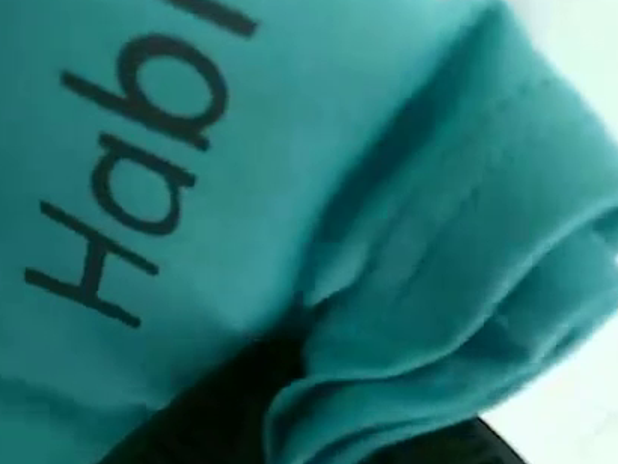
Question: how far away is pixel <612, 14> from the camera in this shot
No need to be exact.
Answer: 9 cm

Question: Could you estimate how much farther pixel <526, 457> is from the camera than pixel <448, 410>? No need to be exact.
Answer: 4 cm

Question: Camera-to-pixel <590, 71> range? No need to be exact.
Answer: 9 cm

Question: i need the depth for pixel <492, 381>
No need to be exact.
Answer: 10 cm

